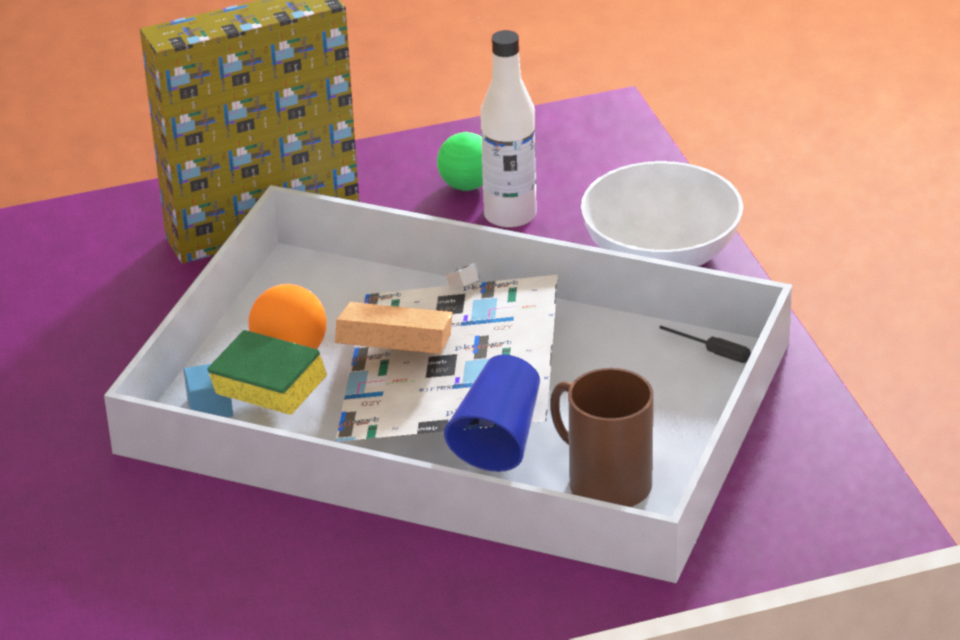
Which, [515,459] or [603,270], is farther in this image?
[603,270]

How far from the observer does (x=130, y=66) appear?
4.715 meters

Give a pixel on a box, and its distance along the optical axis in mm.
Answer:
[247,113], 2855 mm

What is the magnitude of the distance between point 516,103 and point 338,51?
0.204 m

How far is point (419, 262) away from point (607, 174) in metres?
0.237

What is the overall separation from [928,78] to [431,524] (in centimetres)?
229.5

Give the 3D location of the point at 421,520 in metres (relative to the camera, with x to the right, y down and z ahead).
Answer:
(-0.057, 0.196, 2.557)

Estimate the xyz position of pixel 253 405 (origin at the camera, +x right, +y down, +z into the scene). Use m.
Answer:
(-0.235, 0.089, 2.715)

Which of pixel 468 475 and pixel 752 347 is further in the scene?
pixel 752 347

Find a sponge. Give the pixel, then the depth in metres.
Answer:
(267, 372), 2.619 metres

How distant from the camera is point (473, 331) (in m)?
2.724

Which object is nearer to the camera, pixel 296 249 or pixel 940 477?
pixel 296 249

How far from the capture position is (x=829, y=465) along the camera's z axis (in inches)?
102.88

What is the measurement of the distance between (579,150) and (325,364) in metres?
0.496

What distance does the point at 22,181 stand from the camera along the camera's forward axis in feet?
14.506

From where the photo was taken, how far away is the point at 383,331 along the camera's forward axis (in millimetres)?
2641

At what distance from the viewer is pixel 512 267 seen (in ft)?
9.344

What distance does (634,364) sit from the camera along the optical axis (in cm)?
275.1

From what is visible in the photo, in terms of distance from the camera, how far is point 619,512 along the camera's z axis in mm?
2455
